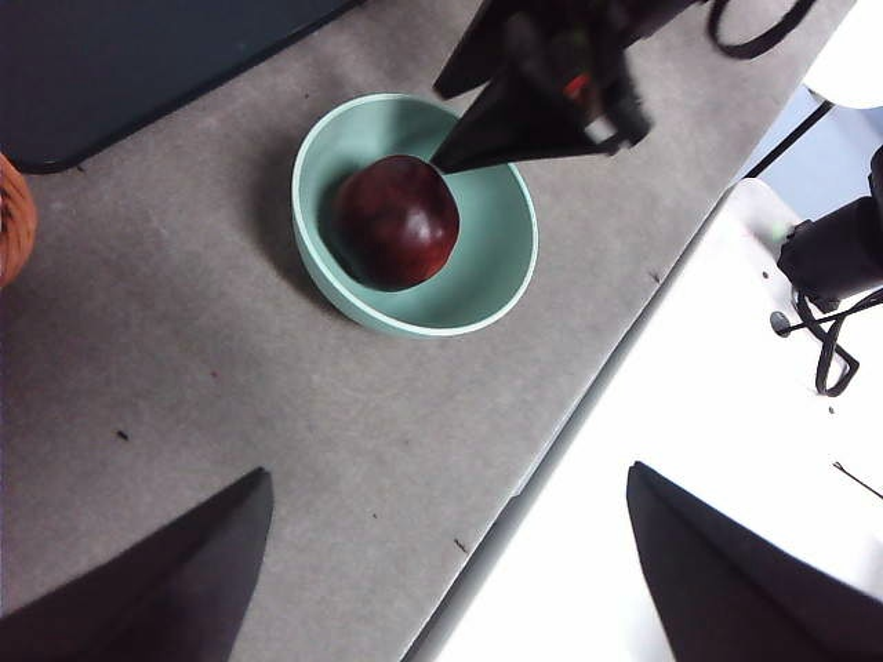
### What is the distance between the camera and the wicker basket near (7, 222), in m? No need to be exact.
Somewhere near 0.21 meters.

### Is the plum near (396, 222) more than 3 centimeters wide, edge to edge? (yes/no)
Yes

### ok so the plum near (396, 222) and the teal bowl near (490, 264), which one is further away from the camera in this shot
The teal bowl is more distant.

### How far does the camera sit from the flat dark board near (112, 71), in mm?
296 millimeters, roughly.

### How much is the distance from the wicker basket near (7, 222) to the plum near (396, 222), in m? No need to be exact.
My estimate is 0.14 meters.

